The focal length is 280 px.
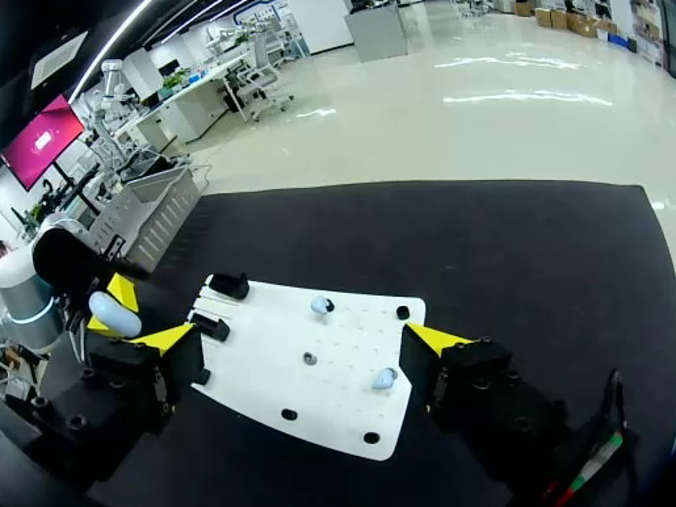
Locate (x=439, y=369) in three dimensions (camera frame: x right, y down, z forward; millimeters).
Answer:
(33, 37, 80)

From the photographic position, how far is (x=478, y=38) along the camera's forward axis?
8.834ft

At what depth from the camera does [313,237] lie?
37.0 centimetres

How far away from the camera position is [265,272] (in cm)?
35.5

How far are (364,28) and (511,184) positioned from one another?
12.546ft

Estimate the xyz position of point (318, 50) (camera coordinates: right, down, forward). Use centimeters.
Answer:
(-26.1, -356.8, 395.2)

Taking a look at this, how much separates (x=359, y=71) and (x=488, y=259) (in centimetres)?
352.6

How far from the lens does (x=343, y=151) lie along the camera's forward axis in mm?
1883

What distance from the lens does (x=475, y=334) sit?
0.230m

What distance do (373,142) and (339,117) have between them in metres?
0.635

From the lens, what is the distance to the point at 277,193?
0.461 metres

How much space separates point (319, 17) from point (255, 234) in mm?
4933

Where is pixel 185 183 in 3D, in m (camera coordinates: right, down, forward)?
(-0.313, -0.142, 0.499)

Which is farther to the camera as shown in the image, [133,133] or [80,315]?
[133,133]

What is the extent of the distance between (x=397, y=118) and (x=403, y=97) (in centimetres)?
40.8

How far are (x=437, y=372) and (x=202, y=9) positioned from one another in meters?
6.300

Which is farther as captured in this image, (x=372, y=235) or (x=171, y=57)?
(x=171, y=57)

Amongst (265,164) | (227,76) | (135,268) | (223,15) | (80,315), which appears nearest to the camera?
(80,315)

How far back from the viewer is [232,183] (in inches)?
84.17

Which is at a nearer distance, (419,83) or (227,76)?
(419,83)

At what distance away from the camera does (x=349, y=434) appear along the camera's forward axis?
207mm

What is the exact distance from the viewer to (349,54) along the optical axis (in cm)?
364.2

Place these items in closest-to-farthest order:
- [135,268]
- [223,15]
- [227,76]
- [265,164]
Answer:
[135,268]
[265,164]
[227,76]
[223,15]
